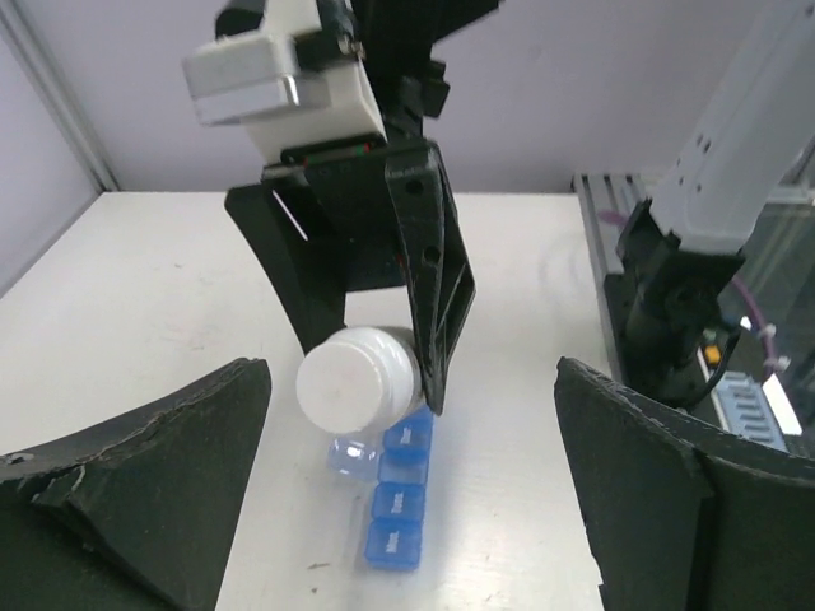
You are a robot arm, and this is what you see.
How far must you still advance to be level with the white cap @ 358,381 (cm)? 2.7
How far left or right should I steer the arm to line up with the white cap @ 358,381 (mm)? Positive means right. -21
